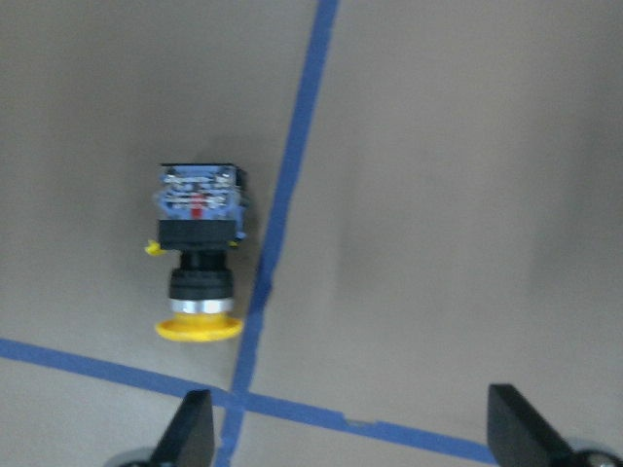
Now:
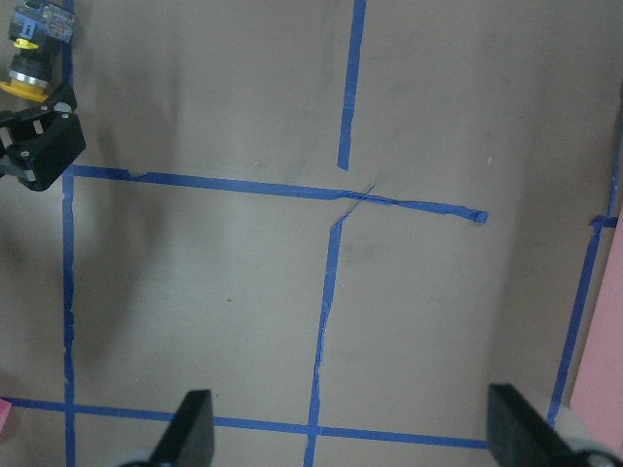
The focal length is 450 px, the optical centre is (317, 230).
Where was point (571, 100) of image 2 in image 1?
out of view
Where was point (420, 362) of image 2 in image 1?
out of view
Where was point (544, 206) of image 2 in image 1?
out of view
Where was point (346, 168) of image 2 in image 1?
out of view
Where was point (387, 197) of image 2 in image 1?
out of view
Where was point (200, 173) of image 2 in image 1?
[470, 432]
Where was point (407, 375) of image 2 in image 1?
out of view
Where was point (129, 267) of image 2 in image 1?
out of view
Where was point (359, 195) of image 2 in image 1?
out of view
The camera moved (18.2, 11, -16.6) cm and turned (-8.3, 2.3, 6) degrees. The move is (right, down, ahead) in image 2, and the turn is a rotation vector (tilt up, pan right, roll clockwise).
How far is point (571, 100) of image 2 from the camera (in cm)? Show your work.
In image 1: out of view, so can't triangulate
Estimated depth ≈ 39.0 cm
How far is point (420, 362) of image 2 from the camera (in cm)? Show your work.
In image 1: out of view, so can't triangulate
Estimated depth ≈ 44.2 cm
